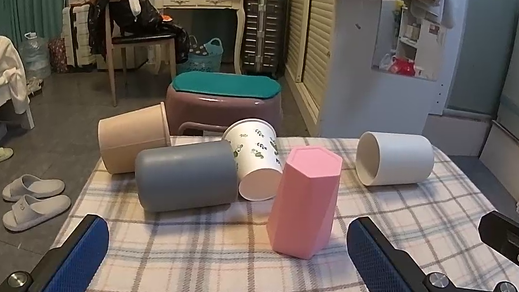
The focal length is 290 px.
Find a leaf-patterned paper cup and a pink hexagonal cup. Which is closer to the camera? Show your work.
Leaf-patterned paper cup: at (256, 156), depth ≈ 32.0 cm
Pink hexagonal cup: at (304, 201), depth ≈ 23.4 cm
Depths: 23.4 < 32.0
Answer: pink hexagonal cup
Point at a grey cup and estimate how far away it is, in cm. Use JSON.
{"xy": [186, 176], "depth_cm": 28.8}
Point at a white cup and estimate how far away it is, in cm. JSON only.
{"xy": [396, 159], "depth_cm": 32.5}
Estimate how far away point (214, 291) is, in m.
0.227
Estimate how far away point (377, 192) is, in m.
0.347
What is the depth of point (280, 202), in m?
0.257
